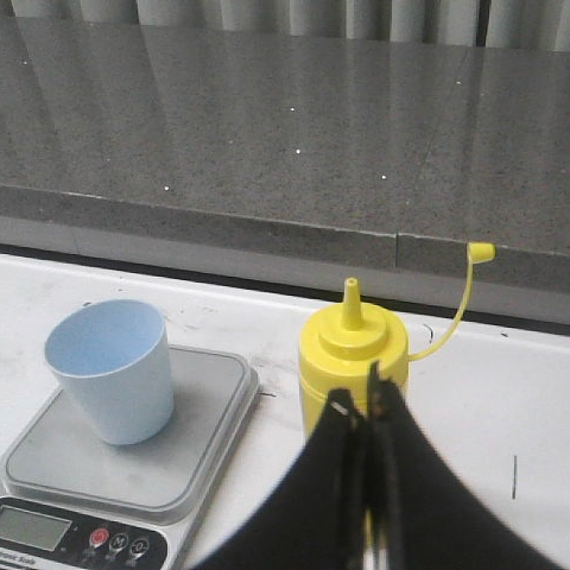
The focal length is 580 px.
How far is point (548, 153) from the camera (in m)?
0.668
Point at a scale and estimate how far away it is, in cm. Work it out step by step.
Location: (76, 501)
Opposite edges: (2, 458), (228, 458)
Apparent size = 228 - 2 = 226 px
Physical size ≈ 15.4 cm
Depth = focal length * physical size / apparent size = 580 * 15.4 / 226 = 39.5 cm
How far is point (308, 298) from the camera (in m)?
0.609
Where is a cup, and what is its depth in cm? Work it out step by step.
Location: (108, 353)
Opposite edges: (98, 303), (122, 444)
Apparent size = sqrt((122 - 98)^2 + (444 - 303)^2) = 143 px
Physical size ≈ 9.8 cm
Depth = focal length * physical size / apparent size = 580 * 9.8 / 143 = 39.7 cm
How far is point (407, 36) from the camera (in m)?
1.043
